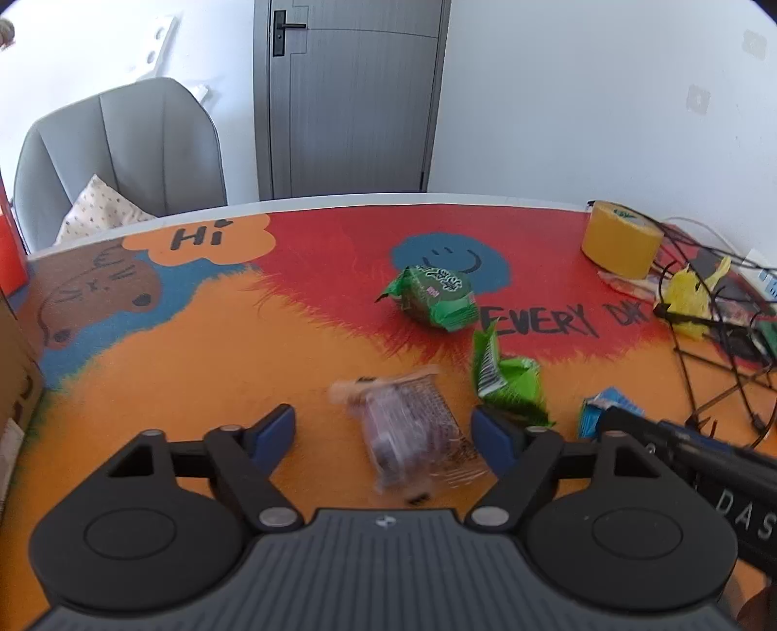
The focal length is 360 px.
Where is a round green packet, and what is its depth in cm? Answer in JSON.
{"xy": [434, 296], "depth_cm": 18.9}
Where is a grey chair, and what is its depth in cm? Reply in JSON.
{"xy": [121, 155], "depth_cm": 55.0}
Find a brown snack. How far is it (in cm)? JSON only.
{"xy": [413, 431], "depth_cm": 13.3}
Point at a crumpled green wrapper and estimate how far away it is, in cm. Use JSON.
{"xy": [508, 383], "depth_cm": 14.7}
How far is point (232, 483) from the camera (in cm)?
6.9
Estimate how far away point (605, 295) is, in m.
0.264
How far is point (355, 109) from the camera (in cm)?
148.2
